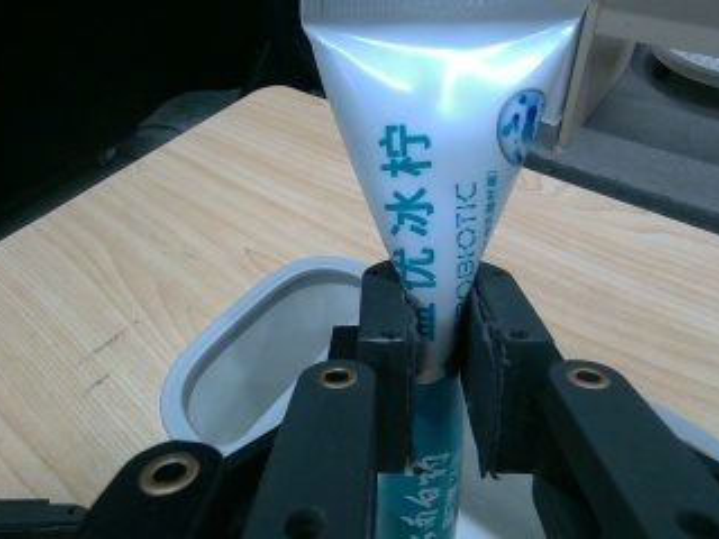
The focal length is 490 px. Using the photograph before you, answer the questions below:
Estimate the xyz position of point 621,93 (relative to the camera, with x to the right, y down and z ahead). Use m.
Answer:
(0.845, -0.569, 1.514)

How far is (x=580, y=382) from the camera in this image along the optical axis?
0.068 metres

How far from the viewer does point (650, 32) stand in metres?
1.057

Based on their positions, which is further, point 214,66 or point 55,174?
point 214,66

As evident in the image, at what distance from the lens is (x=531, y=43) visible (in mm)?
69

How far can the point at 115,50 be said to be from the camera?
1.337 meters

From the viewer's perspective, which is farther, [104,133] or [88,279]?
[104,133]

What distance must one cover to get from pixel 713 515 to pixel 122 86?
5.292 feet

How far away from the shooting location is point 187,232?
1.175 ft

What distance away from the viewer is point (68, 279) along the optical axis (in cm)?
33.7

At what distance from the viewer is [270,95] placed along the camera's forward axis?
0.484 m

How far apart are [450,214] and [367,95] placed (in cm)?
2.3

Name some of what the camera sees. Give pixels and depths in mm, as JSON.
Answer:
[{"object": "grey cup-like container", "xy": [255, 326], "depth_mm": 166}, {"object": "toothpaste tube", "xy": [443, 147], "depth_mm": 74}]

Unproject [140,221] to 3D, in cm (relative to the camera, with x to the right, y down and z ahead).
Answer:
(-16.2, -3.6, 37.2)

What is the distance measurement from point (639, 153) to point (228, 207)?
1.303 meters

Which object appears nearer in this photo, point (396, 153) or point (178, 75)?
point (396, 153)

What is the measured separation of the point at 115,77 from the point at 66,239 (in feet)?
3.987

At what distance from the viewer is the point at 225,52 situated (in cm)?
152.1
